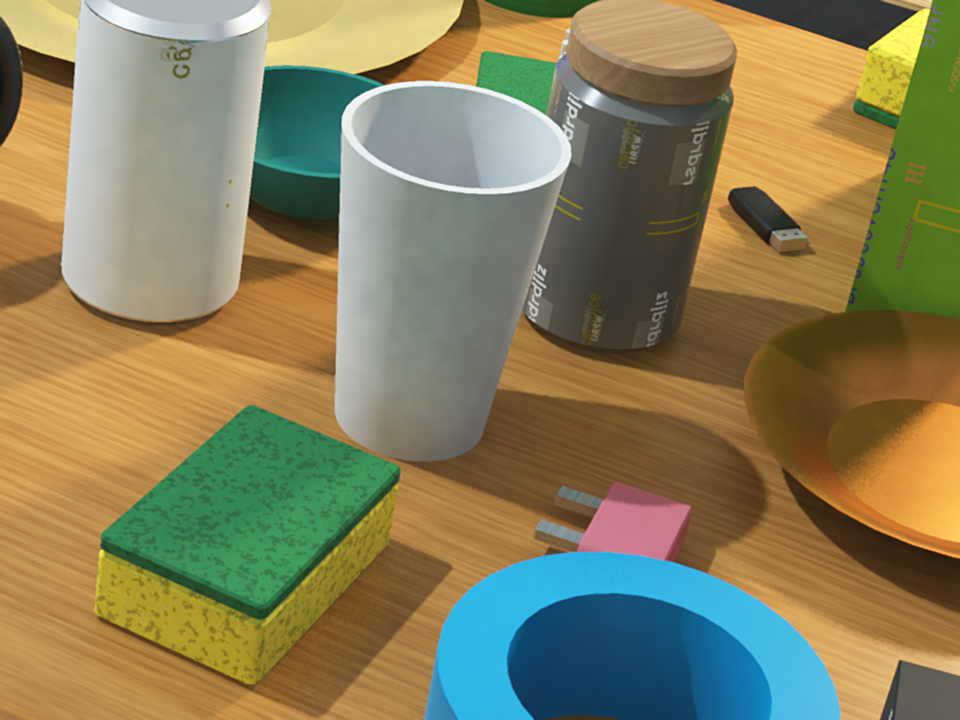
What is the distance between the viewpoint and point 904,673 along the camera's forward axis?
72.5 cm

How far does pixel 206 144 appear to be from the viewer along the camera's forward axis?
0.833 m

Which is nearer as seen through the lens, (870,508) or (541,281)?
(870,508)

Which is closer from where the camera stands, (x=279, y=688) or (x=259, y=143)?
(x=279, y=688)

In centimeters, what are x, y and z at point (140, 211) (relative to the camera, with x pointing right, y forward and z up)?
(-12.0, 84.2, 5.2)

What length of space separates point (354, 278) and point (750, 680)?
7.84 inches

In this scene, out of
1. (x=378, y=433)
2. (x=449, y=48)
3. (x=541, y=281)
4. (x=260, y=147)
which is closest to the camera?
(x=378, y=433)

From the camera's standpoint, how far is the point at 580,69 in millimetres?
853

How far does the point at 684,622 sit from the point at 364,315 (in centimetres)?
16.5

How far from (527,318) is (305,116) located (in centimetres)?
14.6

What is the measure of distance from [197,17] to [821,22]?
2.034 metres

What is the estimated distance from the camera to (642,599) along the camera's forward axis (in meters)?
0.705

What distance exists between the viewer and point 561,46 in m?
1.127

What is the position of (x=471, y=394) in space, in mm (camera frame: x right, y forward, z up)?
(-3, 816, -12)

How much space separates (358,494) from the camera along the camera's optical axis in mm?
751

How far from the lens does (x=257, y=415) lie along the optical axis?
0.779 meters

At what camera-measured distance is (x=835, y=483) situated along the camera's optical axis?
0.843 metres
